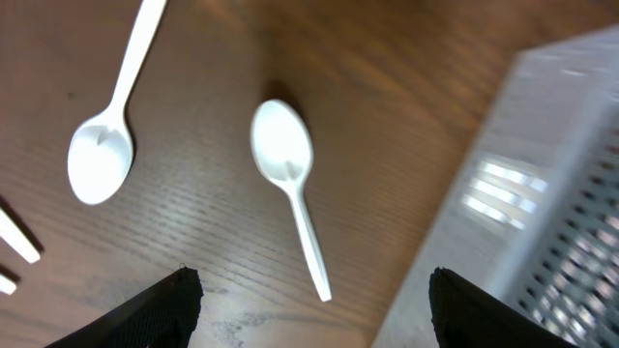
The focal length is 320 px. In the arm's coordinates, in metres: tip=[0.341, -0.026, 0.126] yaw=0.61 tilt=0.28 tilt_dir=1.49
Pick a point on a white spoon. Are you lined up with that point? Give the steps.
White spoon: at (282, 150)
Where the gripper would land: (276, 178)
Gap right in the picture ~ 0.005 m
Gap up in the picture ~ 0.019 m
Picture right, in the arm's axes = (cos(yaw), sin(yaw)) = (cos(0.61), sin(0.61)) = (0.820, 0.573)
Picture up, in the arm's axes = (-sin(yaw), cos(yaw)) = (-0.573, 0.820)
Move = gap right * picture right + gap up * picture up = 0.005 * (0.820, 0.573) + 0.019 * (-0.573, 0.820) = (-0.007, 0.018) m
Goal = tip + move = (0.341, -0.026) + (-0.007, 0.018) = (0.334, -0.008) m
Length of the move = sqrt((-0.007)**2 + 0.018**2) = 0.019 m
Lined up (within 0.02 m)? 0.019 < 0.02, so yes
